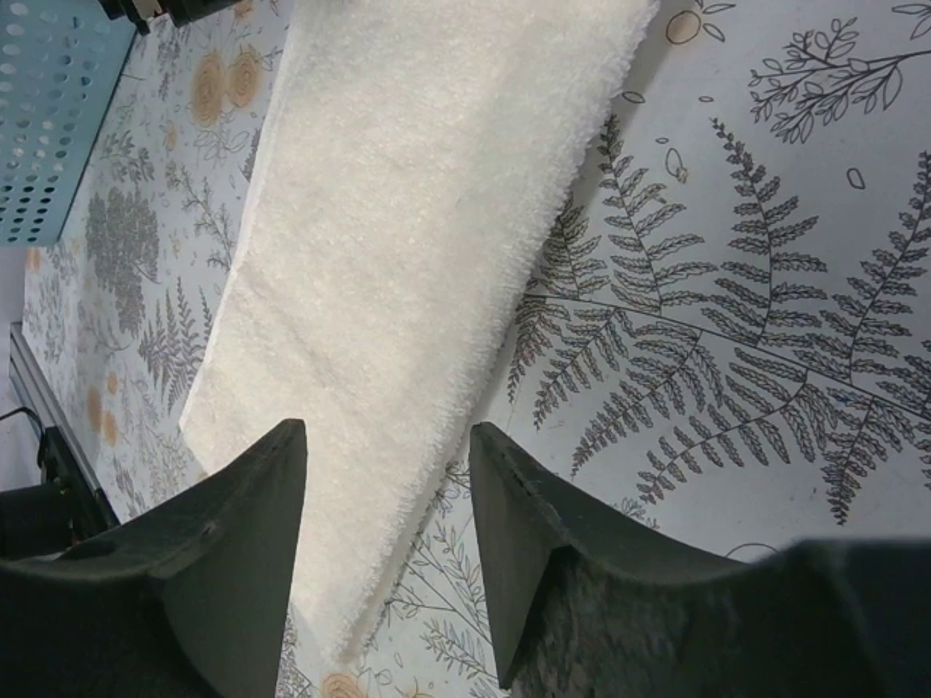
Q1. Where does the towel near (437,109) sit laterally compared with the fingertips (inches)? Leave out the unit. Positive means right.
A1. 0.6

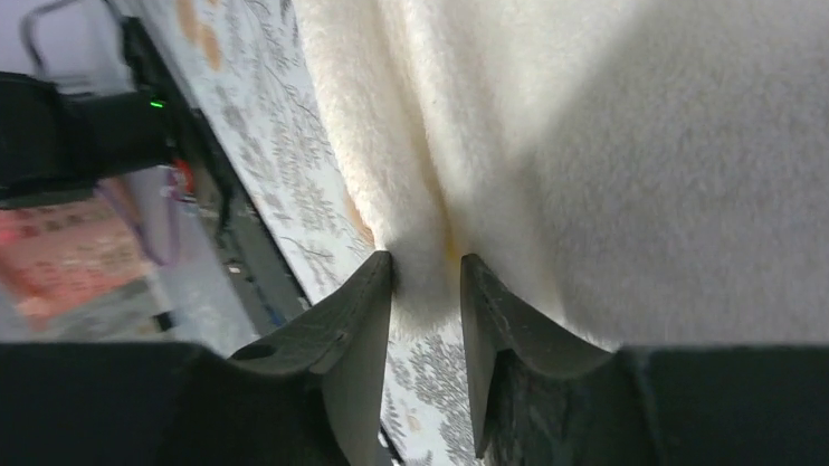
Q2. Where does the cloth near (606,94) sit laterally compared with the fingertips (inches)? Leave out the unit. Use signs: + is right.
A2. 1.6

